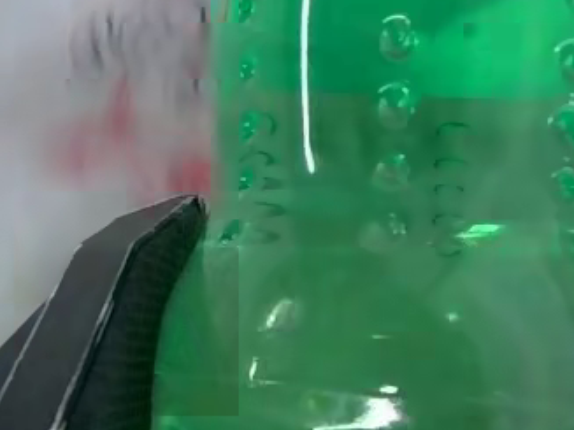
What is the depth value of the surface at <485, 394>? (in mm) I'd estimate 67 millimetres.
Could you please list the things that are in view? A translucent green bottle, a dark gripper finger and a blurry pale background with reddish patches are in view.
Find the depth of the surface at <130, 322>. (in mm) I'd estimate 73 millimetres.
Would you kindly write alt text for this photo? Close-up of a dark gripper finger beside a shiny, see-through green bottle with raised bumps.
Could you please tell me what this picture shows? The picture shows a close view of a translucent green bottle filling most of the frame, with a black gripper finger at its lower left and a blurred whitish and red background.
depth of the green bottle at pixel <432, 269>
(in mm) Its depth is about 71 millimetres.
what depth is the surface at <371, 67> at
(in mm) About 74 millimetres from the camera.
